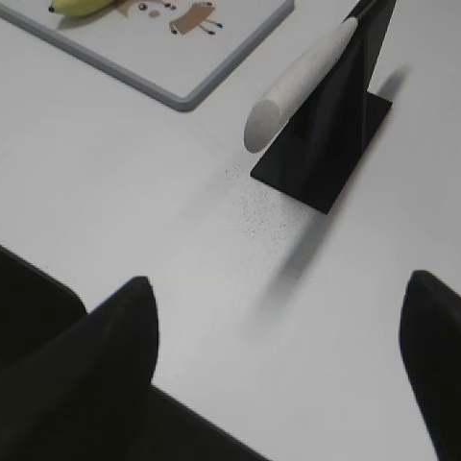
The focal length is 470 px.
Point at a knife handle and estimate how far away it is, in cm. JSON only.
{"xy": [301, 83], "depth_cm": 27.8}
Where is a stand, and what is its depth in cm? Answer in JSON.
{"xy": [315, 171], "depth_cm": 42.1}
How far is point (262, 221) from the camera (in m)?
0.396
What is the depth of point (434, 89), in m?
0.504
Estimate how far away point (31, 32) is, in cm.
48.9
